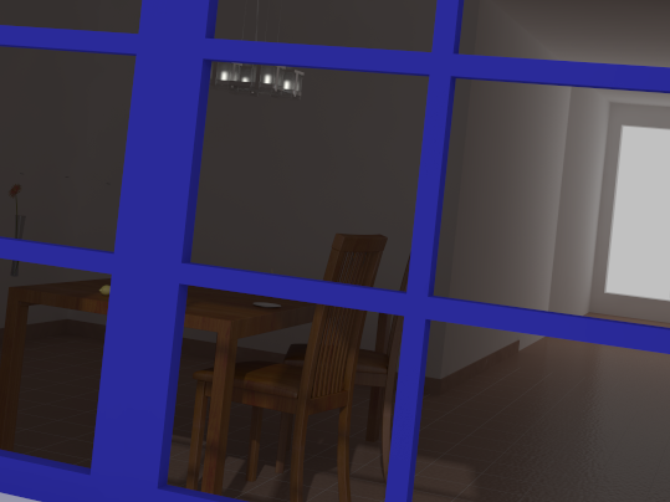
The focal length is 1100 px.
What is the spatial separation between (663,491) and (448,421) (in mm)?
1372

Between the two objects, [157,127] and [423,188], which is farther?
[157,127]

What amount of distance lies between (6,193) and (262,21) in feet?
6.42

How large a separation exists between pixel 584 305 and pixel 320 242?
6.31 meters

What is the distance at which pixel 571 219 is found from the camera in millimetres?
10992

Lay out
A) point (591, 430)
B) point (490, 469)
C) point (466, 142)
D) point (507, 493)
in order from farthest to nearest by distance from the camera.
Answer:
point (466, 142), point (591, 430), point (490, 469), point (507, 493)

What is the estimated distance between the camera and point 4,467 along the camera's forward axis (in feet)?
5.81

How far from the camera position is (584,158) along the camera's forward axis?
1142 centimetres

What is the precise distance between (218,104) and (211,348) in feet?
5.28

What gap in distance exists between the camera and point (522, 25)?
7805mm

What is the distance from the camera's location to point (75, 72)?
24.5 ft

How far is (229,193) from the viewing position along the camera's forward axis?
24.0 ft

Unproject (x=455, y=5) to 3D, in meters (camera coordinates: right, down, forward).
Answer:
(0.17, -0.34, 1.50)

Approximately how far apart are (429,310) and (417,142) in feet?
17.7

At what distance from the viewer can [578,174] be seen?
11144mm

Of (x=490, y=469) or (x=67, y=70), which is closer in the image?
(x=490, y=469)

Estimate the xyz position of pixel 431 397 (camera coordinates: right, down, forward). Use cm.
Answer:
(59, 88, 674)

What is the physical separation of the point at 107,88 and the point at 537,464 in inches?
159

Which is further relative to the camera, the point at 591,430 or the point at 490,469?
the point at 591,430

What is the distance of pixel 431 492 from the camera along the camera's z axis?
4.64 meters

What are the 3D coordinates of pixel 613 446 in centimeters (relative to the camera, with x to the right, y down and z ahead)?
(147, 103, 585)

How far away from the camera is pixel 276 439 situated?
209 inches

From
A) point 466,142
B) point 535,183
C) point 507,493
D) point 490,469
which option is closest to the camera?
point 507,493
